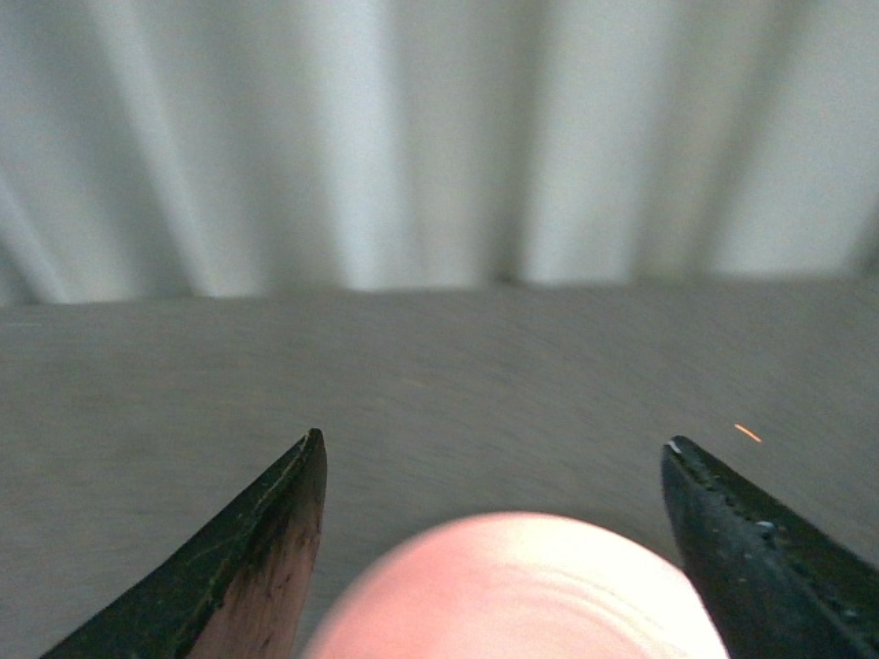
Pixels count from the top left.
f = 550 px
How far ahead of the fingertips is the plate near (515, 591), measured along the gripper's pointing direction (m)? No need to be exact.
0.12 m.

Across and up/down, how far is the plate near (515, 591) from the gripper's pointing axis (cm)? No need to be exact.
Right: 4 cm / down: 21 cm.

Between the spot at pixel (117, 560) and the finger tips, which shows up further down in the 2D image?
The spot at pixel (117, 560).

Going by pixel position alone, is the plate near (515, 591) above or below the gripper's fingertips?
Below.

